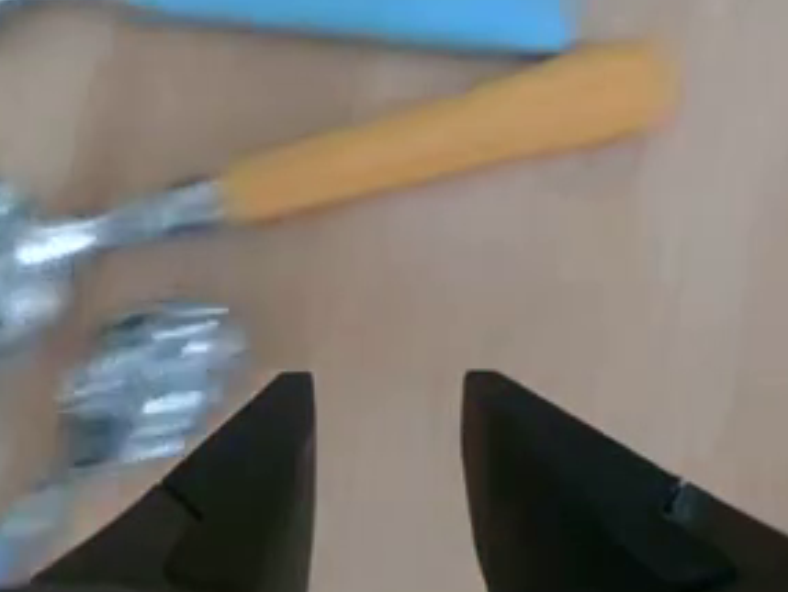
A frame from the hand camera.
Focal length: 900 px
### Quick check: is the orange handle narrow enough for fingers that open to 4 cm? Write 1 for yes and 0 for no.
1

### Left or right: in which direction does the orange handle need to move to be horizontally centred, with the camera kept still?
Left.

